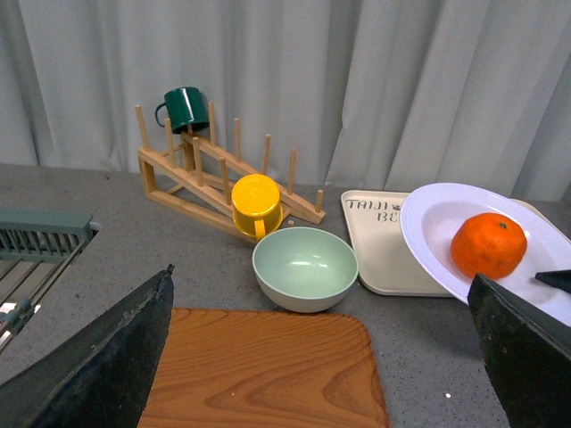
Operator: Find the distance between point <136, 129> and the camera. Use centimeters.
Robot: That's 70.6 centimeters.
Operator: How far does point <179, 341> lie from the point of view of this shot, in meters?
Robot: I'd say 0.403 meters.
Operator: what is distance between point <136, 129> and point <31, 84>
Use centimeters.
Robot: Best guess: 20.7 centimeters.
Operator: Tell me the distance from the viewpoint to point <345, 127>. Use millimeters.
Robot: 678 millimeters or so.
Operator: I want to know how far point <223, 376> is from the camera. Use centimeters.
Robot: That's 37.0 centimeters.
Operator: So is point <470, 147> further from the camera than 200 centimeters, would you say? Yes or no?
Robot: No
